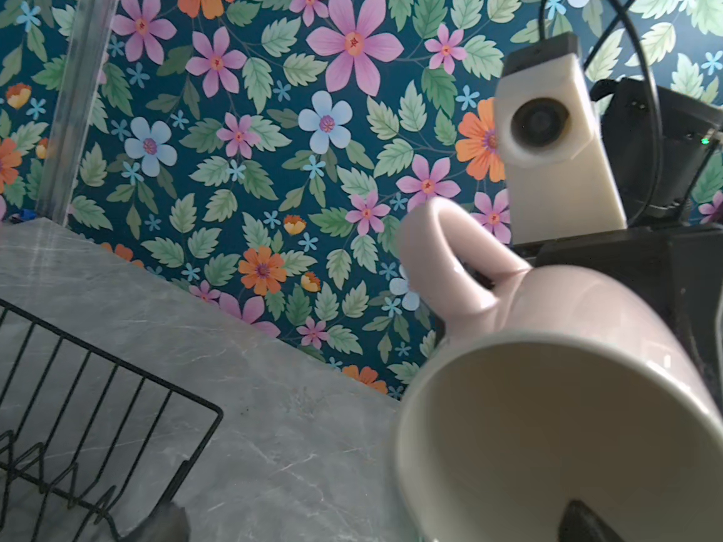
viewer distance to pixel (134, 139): 720 millimeters
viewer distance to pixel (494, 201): 689 millimeters
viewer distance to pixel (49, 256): 667 millimeters
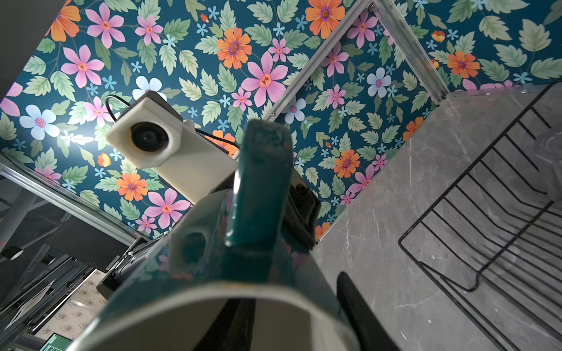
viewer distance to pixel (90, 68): 539 millimeters
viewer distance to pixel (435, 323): 328 millimeters
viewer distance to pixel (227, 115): 614 millimeters
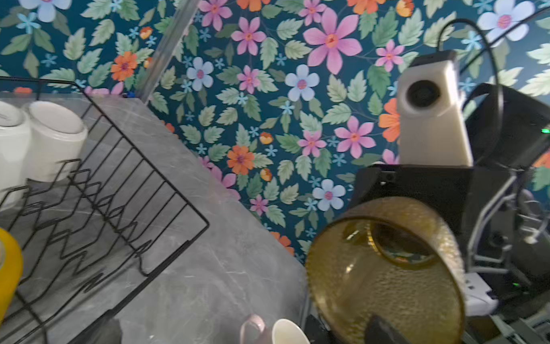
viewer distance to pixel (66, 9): 477 millimeters
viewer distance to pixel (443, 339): 132 millimeters
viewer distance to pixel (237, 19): 732 millimeters
